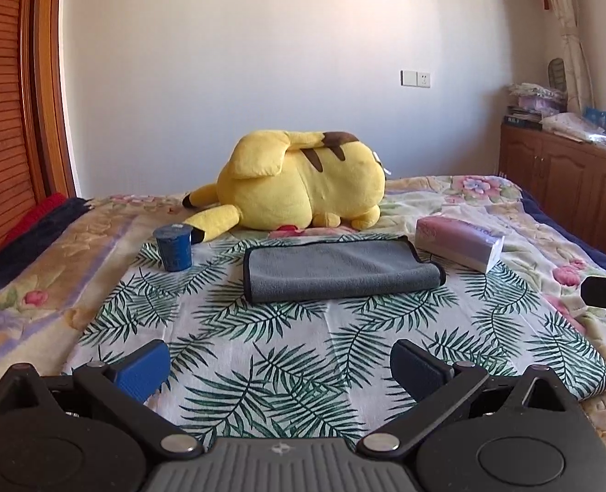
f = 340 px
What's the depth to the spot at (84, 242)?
0.63 m
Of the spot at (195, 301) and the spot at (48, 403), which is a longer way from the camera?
the spot at (195, 301)
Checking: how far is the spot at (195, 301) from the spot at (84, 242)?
0.37 m
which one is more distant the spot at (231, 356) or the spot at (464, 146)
the spot at (464, 146)
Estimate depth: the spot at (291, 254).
0.58 m
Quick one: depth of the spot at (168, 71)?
1.49 m
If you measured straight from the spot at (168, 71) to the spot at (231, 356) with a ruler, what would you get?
1.64 m
